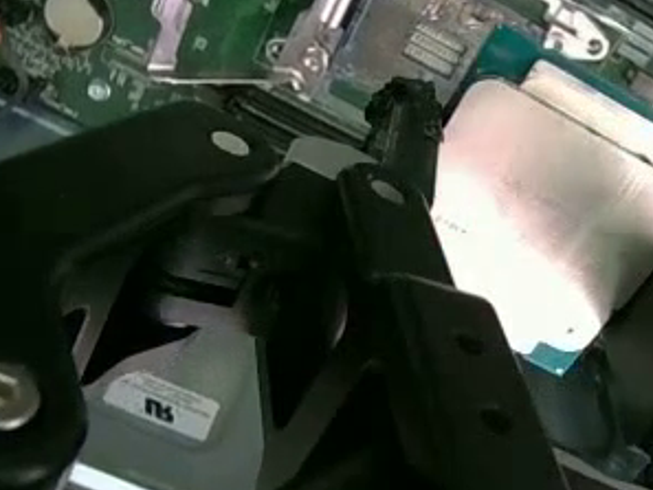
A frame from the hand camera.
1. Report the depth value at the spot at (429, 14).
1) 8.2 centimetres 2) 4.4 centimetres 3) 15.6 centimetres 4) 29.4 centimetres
4
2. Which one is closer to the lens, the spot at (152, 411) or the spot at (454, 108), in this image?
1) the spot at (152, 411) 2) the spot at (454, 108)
2
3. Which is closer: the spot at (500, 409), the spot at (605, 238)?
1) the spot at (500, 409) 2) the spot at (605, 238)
1
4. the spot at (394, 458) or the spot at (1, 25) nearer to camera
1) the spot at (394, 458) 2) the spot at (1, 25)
1
